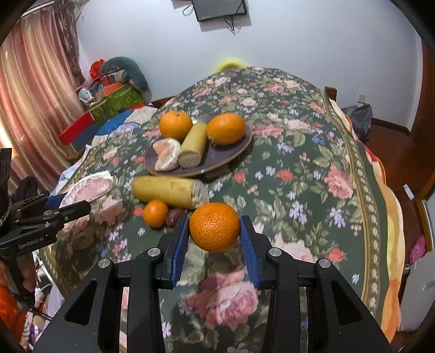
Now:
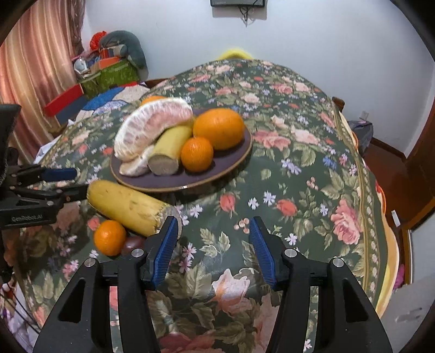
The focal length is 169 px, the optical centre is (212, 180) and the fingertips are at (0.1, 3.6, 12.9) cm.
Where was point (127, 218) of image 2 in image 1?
[168, 196]
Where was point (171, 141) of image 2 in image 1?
[193, 140]
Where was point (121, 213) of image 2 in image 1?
[163, 193]
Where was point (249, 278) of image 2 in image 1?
[263, 223]
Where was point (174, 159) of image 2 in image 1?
[197, 153]
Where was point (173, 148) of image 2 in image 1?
[196, 145]
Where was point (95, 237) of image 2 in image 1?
[144, 214]
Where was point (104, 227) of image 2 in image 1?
[151, 205]
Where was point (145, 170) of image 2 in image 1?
[175, 165]
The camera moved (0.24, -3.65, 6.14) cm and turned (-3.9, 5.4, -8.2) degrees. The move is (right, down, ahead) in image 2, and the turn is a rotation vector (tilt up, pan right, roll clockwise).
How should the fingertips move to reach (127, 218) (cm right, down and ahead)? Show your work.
In image 1: (168, 196)
Lens distortion: too large to triangulate
Estimated depth ≈ 12.8 cm
Right of the camera ≈ -7.3 cm
Down from the camera ≈ 3.3 cm
Offset = (right, down, depth) - fingertips = (-7.3, 3.3, 12.8) - (0.1, 3.6, 12.9) = (-7.4, -0.3, -0.1) cm
Is that point where the fingertips would close? no
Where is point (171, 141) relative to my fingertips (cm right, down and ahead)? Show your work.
In image 1: (193, 140)
Lens distortion: too large to triangulate
Estimated depth ≈ 17.8 cm
Right of the camera ≈ -4.5 cm
Down from the camera ≈ -4.2 cm
Offset = (right, down, depth) - fingertips = (-4.5, -4.2, 17.8) - (0.1, 3.6, 12.9) = (-4.6, -7.8, 4.9) cm
Is that point where the fingertips would close? no
